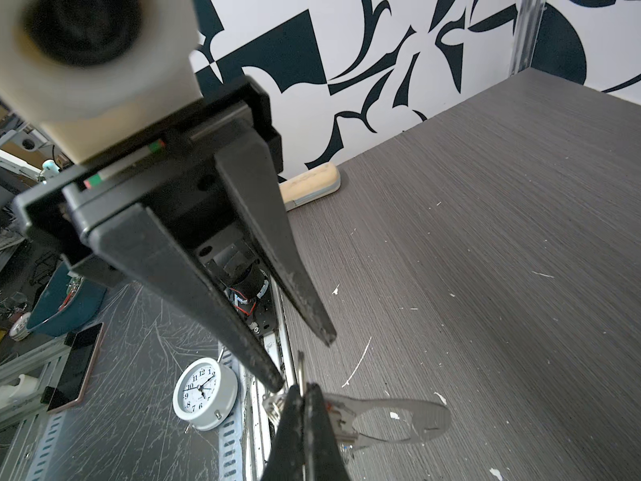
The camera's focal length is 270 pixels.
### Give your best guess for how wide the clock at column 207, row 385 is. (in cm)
9.3

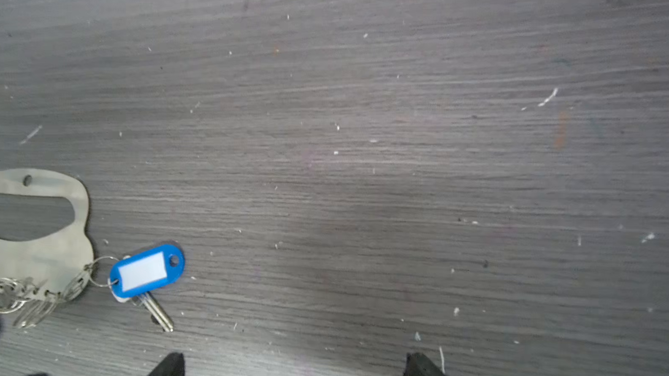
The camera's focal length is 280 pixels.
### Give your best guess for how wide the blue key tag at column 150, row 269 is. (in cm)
2.2

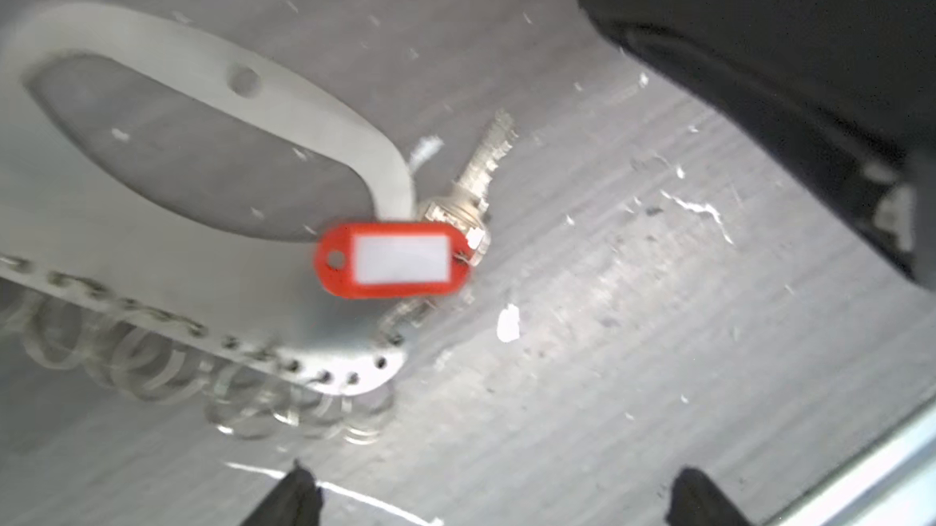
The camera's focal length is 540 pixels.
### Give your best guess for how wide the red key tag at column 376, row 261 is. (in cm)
2.2

